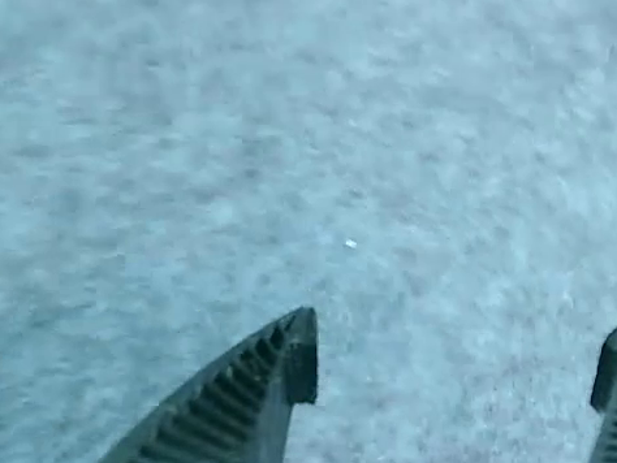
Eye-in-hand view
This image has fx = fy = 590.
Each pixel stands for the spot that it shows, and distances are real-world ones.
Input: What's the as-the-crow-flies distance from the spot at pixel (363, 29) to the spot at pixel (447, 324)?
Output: 3.4 inches
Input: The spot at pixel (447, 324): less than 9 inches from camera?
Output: yep
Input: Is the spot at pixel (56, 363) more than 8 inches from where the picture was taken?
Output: nope
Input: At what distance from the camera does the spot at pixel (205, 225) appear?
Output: 5.9 inches
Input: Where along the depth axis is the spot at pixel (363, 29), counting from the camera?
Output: 6.6 inches
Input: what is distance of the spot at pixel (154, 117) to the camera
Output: 6.0 inches
